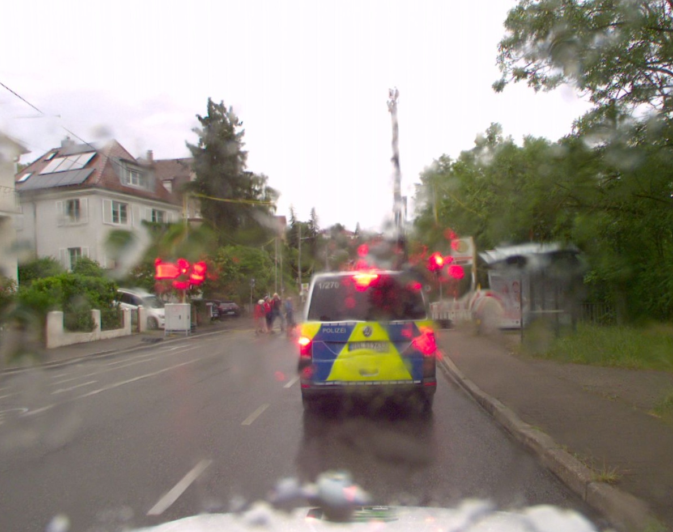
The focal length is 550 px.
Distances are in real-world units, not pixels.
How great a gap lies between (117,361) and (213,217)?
3370 centimetres

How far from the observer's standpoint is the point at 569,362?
11166mm

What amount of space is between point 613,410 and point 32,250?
125 ft

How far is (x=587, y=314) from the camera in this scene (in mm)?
22097

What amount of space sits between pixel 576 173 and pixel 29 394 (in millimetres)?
14005

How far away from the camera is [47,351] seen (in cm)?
1671

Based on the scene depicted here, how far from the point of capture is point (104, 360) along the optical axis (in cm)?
1454

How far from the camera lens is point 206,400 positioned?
8.43 metres

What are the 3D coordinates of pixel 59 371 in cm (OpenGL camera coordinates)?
(-610, -231, -1208)

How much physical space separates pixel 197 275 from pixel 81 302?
30.9 ft

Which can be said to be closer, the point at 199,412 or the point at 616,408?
the point at 616,408

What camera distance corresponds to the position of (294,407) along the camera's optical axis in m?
6.99

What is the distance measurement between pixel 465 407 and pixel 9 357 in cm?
1335

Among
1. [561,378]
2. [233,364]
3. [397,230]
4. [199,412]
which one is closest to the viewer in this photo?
[199,412]

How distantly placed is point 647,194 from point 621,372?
4.78 meters

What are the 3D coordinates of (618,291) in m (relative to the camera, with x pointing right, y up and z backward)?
(10.00, -0.93, -19.30)

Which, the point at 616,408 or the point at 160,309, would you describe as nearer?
the point at 616,408

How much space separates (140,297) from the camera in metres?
27.2

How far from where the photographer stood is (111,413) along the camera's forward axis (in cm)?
750

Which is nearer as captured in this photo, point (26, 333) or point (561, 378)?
point (561, 378)

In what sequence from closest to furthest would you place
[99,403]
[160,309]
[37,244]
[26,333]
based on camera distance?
[99,403], [26,333], [160,309], [37,244]

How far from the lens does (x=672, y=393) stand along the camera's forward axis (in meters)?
5.53

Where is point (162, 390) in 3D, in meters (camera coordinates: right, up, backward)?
(-3.01, -2.14, -9.45)
